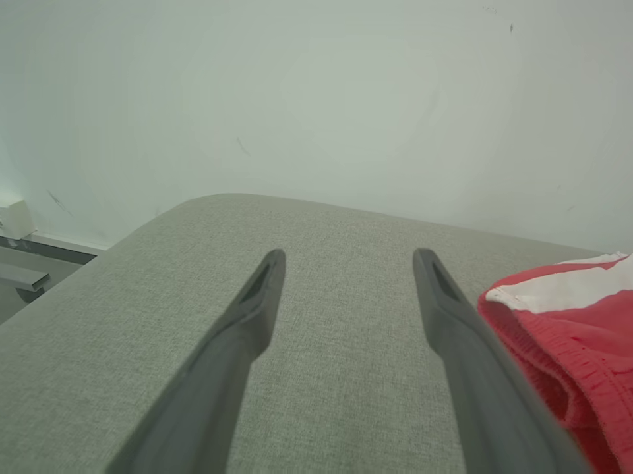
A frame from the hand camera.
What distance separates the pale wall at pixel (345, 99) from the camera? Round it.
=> 0.49 m
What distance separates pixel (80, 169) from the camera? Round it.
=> 0.67 m
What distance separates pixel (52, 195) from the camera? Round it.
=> 0.73 m
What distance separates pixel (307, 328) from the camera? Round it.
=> 0.23 m
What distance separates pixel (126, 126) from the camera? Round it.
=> 0.60 m
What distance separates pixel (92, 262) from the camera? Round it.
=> 0.33 m
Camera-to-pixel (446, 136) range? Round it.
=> 0.48 m
